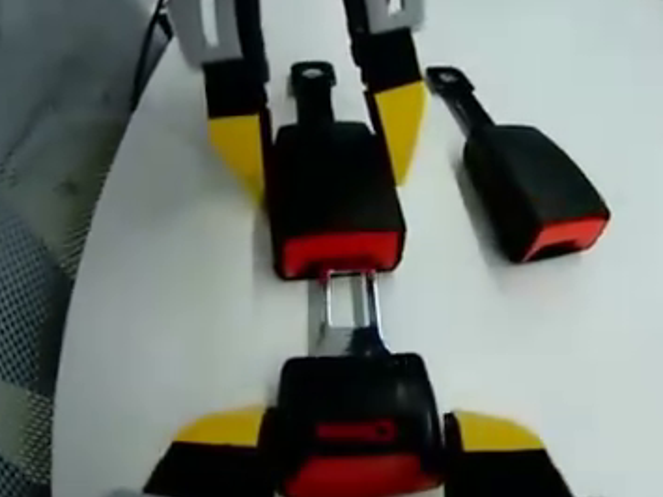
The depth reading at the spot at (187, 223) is 18 cm.
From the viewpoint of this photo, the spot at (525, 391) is 13 cm away.
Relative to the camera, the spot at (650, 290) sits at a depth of 16 cm.
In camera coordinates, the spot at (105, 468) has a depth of 11 cm.
